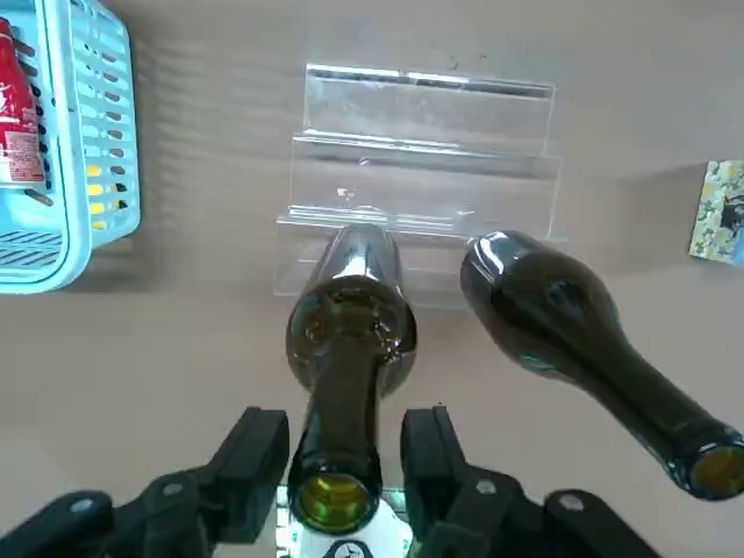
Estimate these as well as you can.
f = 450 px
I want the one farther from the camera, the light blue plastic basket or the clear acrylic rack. The clear acrylic rack, it's more distant.
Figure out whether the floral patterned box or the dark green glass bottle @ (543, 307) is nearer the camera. The dark green glass bottle, I think.
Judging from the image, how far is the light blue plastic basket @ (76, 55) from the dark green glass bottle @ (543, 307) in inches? Straight line: 18.2 inches.
